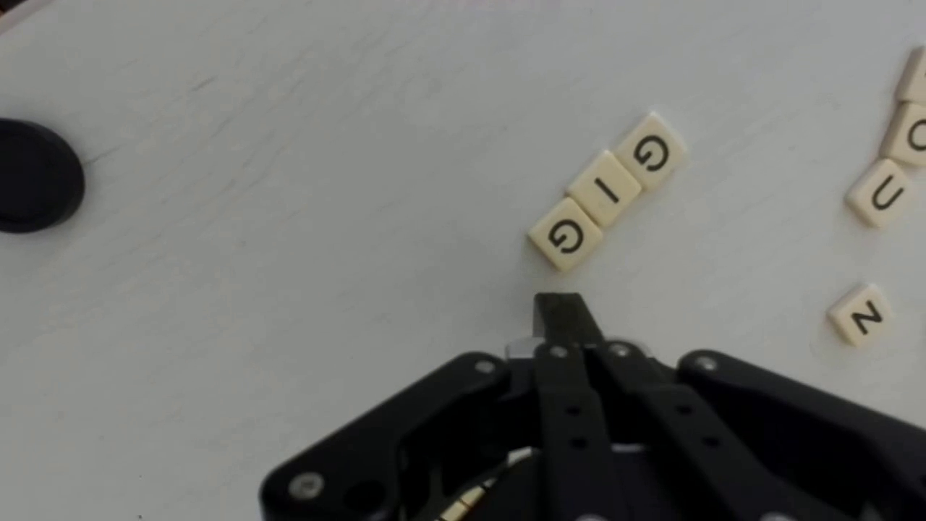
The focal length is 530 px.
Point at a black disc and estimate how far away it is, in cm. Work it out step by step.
Pixel: (36, 176)
Opposite edges: (42, 126), (42, 229)
Apparent span = 229 − 126 = 103 px
Real span ≈ 2.8 cm
Depth = focal length × real span ÷ apparent span = 530 × 2.8 ÷ 103 = 14.4 cm
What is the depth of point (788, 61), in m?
0.174
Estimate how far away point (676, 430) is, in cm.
9.2
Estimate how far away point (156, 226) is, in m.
0.158
